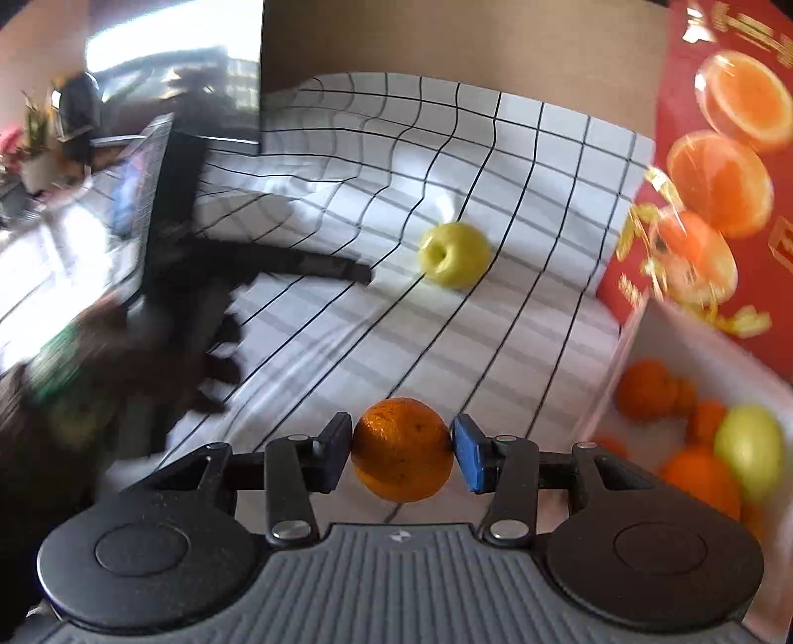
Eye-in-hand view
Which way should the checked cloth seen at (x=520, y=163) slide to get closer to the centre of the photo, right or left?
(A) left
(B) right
A
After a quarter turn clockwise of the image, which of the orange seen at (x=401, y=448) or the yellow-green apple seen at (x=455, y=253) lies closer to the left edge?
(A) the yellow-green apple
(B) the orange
B
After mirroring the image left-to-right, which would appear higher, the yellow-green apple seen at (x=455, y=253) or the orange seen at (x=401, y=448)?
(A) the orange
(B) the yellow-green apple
B
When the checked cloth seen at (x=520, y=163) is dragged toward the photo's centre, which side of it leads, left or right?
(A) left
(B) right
A
